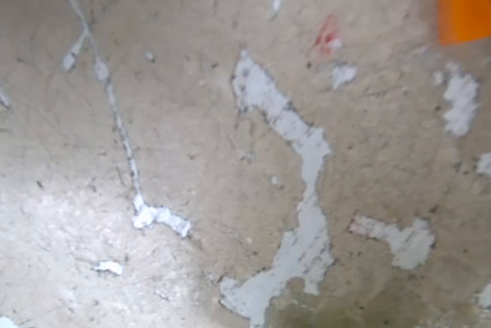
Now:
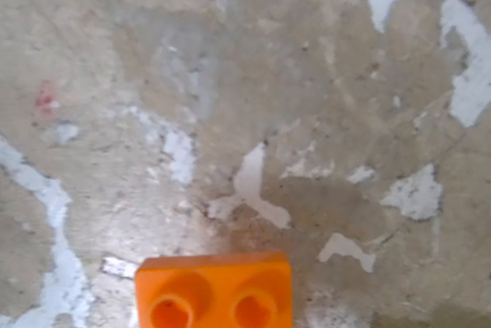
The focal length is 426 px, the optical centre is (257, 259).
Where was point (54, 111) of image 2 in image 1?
[333, 50]
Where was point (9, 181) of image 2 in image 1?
[267, 129]
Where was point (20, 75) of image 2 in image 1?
[304, 9]
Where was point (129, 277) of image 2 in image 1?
[375, 237]
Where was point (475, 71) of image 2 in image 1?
out of view
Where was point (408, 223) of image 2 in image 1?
out of view
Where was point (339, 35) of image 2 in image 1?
out of view
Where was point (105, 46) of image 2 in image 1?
out of view
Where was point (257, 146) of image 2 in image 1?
out of view
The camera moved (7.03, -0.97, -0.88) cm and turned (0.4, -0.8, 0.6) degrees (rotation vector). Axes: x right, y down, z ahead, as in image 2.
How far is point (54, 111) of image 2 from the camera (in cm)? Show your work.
In image 1: (333, 50)
Lens distortion: small, but non-square pixels can throw off triangulation
Depth by eye ≈ 10.8 cm
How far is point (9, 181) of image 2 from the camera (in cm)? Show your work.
In image 1: (267, 129)
Lens distortion: small, but non-square pixels can throw off triangulation
Depth by eye ≈ 11.4 cm
